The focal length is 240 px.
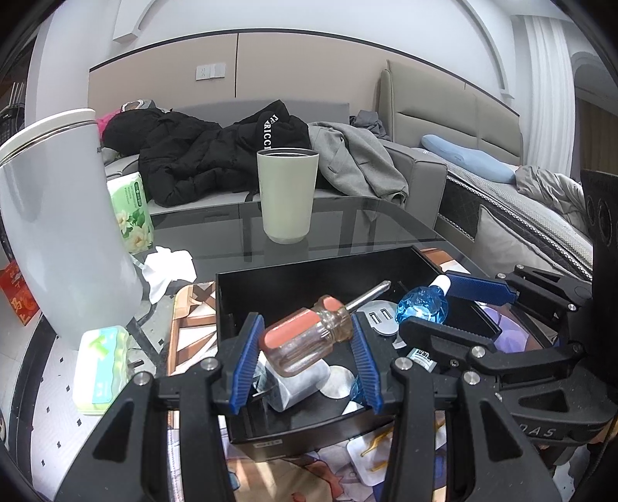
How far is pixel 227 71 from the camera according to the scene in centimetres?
97.7

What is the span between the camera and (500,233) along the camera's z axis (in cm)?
55.0

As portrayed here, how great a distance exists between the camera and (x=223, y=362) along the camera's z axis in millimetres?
78

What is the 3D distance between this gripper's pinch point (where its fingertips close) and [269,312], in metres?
0.073

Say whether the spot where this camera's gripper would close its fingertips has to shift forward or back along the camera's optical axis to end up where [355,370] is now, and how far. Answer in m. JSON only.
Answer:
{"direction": "forward", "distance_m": 0.045}

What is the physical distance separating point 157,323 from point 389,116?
1480 mm

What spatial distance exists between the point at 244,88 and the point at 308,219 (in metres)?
1.205

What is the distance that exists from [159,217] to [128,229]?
165 mm

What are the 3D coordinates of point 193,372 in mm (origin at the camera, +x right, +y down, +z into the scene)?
(-40, 40, 68)

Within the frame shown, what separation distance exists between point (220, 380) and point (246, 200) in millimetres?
675

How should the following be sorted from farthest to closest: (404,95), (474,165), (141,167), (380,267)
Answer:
(404,95)
(474,165)
(141,167)
(380,267)

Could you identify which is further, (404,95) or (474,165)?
(404,95)

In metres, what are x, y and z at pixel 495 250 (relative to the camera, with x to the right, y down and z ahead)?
(0.565, -0.020, 0.548)

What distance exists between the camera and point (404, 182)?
0.806 metres

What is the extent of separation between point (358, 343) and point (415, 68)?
5.631ft

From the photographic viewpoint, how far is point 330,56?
1031mm

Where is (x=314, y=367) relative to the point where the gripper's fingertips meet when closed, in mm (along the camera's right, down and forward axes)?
(5, 40, 18)

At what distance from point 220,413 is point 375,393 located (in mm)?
53

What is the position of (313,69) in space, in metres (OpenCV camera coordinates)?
(0.035, -1.090, 1.068)

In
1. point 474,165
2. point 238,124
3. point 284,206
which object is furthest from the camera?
point 474,165

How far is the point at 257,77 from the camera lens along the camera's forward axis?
103.9 centimetres

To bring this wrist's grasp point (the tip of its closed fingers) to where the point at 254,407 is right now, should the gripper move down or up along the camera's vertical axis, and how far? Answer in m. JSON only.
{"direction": "down", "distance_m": 0.074}

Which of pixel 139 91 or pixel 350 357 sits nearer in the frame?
pixel 350 357

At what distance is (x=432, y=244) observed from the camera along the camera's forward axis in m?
0.371

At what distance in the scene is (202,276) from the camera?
27.4 cm

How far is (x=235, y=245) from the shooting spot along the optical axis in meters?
0.344

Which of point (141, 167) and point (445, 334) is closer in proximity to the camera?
point (445, 334)
